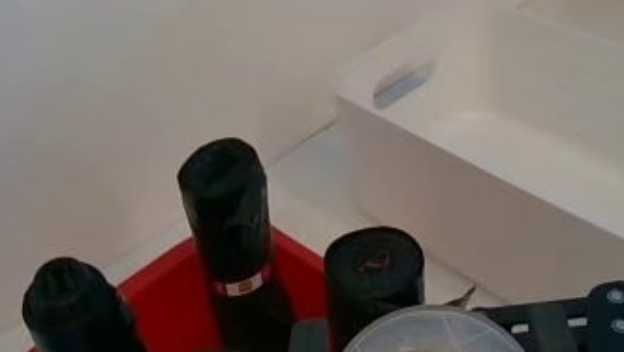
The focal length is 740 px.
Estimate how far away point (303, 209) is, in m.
0.60
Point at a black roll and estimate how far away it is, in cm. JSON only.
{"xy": [373, 264], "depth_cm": 33.3}
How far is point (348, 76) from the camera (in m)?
0.57
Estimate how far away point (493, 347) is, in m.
0.17
